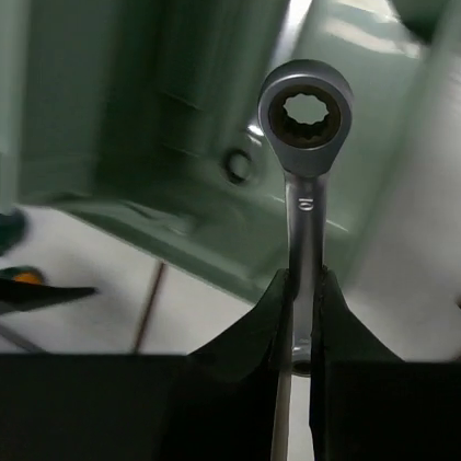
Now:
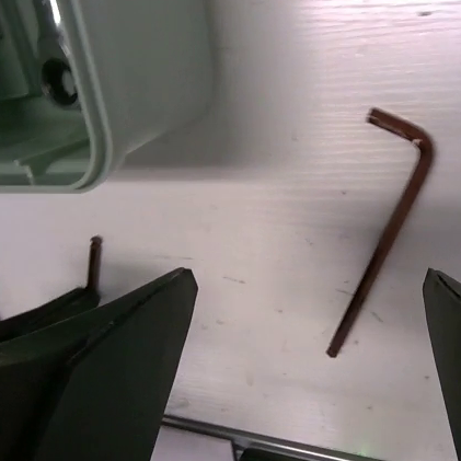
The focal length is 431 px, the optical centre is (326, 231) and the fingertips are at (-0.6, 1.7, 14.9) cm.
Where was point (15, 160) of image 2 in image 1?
[233, 256]
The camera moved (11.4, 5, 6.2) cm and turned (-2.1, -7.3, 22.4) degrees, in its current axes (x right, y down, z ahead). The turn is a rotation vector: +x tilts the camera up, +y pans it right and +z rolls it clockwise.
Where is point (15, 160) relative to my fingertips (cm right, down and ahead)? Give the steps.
Match in image 1: (233, 256)
Lens distortion: small
Corrected for the turn = (233, 256) rotated by (2.1, 7.3, -22.4) degrees = (301, 263)
Disparity in x = 301 - 15 = 286 px
Pixels from centre = 301 - 326 = -25 px
Depth = (focal length * move right - pixels from centre * move ahead) / disparity = (431 * 11.4 - (-25) * 6.2) / 286 = (4913.4 - (-155)) / 286 = 5068.4 / 286 = 17.7 cm
Right of the camera ~ -13.0 cm
Down from the camera ~ -2.9 cm
From the fingertips = (right, down, depth) - fingertips = (-13.0, -2.9, 17.7) - (-0.6, 1.7, 14.9) = (-12.4, -4.6, 2.8) cm
Between the fingers? no
